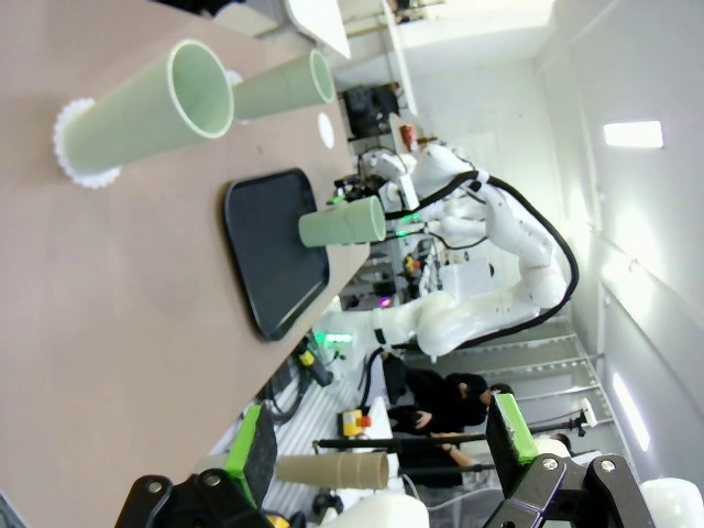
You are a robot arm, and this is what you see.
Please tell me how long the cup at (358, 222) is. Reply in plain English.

Lengthwise, the cup at (358, 222) comes in at around 0.172 m.

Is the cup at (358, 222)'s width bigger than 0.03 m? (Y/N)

Y.

